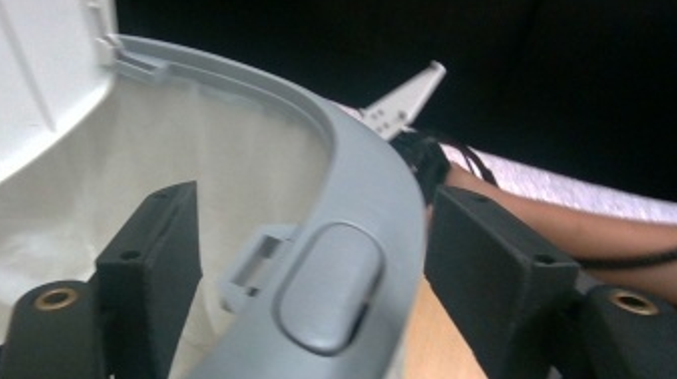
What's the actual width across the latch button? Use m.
0.019
